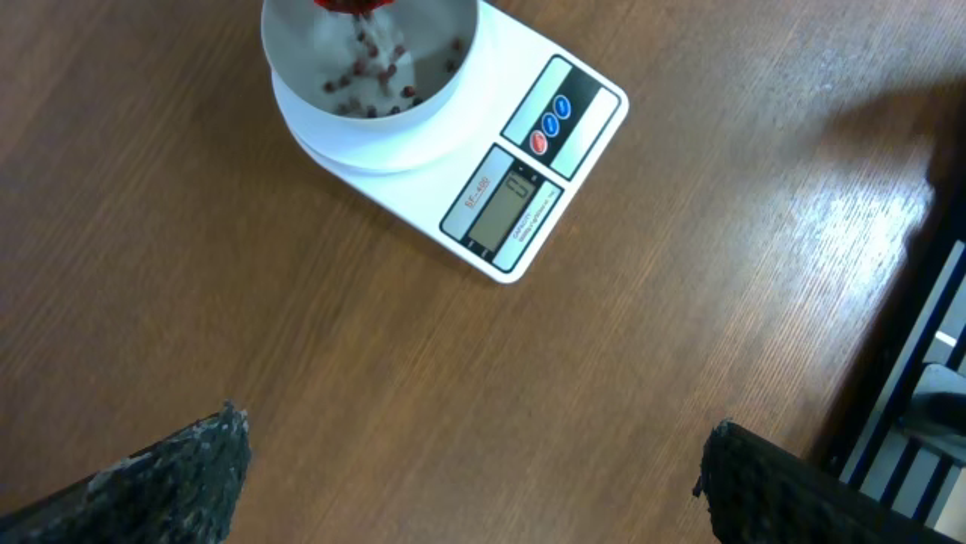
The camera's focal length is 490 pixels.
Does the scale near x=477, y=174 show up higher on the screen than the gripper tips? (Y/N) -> Y.
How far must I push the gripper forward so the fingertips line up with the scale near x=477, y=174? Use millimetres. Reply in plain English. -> To be level with the scale near x=477, y=174, the gripper must still advance 243 millimetres.
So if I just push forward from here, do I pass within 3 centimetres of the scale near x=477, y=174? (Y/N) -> Y
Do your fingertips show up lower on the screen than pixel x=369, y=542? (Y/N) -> N.
